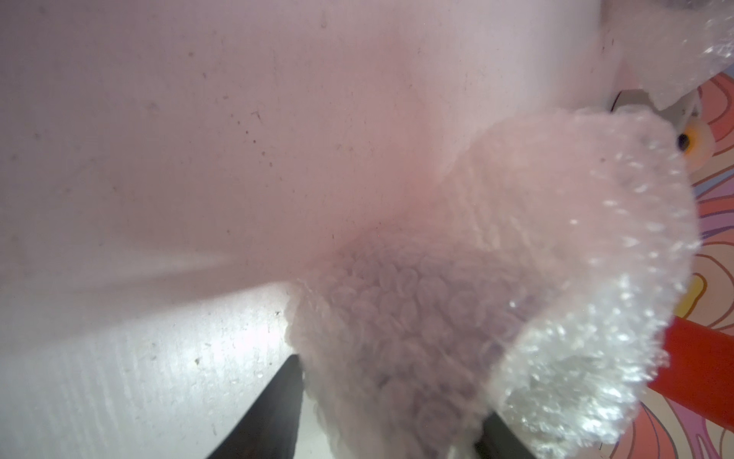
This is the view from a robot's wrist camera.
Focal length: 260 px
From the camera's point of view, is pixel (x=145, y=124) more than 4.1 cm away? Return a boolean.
true

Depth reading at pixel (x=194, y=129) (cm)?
8.9 cm

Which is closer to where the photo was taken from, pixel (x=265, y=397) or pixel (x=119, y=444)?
pixel (x=265, y=397)

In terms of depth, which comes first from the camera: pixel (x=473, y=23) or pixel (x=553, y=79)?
pixel (x=473, y=23)

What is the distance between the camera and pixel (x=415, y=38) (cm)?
12.3 cm

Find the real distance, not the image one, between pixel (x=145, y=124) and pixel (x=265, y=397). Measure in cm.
8.8 cm

